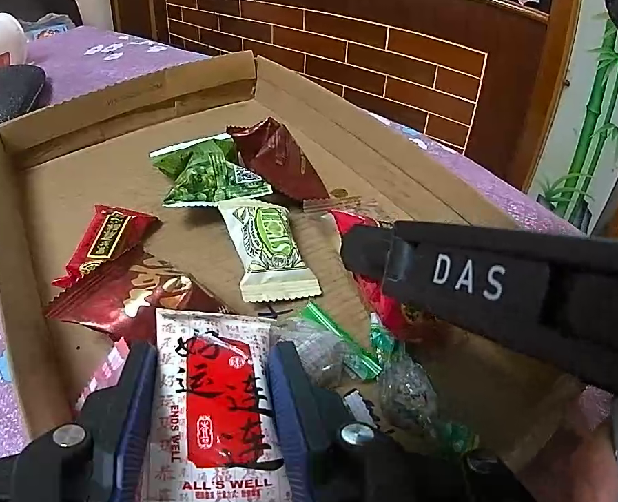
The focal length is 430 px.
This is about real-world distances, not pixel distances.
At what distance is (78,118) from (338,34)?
72.7 cm

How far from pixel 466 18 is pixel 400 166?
2.072 ft

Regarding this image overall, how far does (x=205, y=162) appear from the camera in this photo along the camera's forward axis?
0.195 metres

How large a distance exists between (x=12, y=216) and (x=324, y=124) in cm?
20.1

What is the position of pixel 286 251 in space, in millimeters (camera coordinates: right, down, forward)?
(-9, 0, 176)

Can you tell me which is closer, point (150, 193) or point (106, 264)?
point (106, 264)

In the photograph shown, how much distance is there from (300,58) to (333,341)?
2.959 feet

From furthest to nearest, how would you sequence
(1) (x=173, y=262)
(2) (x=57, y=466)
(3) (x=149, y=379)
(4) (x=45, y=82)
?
(4) (x=45, y=82), (1) (x=173, y=262), (3) (x=149, y=379), (2) (x=57, y=466)

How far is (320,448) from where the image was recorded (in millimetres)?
78

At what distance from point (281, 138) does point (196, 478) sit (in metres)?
0.166

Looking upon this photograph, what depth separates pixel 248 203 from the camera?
194 mm

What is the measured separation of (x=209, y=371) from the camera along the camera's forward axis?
11.3 centimetres

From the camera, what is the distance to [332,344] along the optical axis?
146mm

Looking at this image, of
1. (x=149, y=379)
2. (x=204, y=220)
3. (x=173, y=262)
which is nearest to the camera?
(x=149, y=379)

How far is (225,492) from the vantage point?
88mm

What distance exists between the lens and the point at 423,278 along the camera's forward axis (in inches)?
3.21

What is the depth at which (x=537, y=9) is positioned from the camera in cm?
60.3

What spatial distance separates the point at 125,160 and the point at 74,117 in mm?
51

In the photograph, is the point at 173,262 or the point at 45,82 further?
the point at 45,82

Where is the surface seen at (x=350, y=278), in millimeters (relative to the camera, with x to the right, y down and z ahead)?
(19, 12, 190)

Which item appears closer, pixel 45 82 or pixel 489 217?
pixel 489 217

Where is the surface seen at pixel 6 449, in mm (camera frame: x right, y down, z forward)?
(-107, 76, 114)

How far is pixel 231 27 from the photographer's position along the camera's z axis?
0.987m
